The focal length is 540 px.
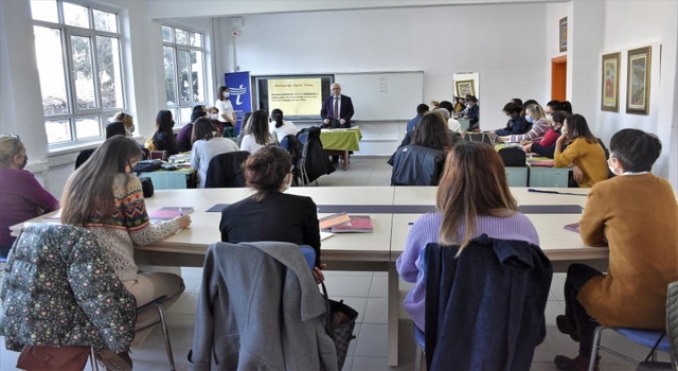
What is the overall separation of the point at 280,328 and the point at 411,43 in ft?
29.4

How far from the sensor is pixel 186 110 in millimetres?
9867

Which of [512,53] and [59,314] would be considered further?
[512,53]

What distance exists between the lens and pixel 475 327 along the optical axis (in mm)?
1743

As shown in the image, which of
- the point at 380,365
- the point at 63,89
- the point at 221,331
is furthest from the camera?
the point at 63,89

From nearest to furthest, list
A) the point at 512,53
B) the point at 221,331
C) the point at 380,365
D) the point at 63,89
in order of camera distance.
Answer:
1. the point at 221,331
2. the point at 380,365
3. the point at 63,89
4. the point at 512,53

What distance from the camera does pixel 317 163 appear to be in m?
7.25

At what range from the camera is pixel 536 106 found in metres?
6.46

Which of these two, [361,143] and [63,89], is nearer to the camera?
[63,89]

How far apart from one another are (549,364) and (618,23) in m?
5.42

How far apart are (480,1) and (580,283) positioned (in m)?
5.91

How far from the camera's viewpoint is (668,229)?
1956 mm

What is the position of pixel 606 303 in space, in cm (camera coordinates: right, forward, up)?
(102, 205, -45)

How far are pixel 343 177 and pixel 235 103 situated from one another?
339cm

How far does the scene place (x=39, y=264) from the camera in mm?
1957

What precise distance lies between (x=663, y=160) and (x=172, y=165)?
16.0ft

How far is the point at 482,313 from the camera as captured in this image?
5.62 ft

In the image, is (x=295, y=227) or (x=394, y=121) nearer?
(x=295, y=227)

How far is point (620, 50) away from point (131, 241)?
619cm

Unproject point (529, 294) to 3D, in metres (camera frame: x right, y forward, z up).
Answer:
(0.61, 1.73, -0.35)

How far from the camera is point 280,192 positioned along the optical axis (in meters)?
2.17

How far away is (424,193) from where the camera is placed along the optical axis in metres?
3.43

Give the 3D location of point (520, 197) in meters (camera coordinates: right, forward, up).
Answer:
(1.07, 3.18, -0.07)
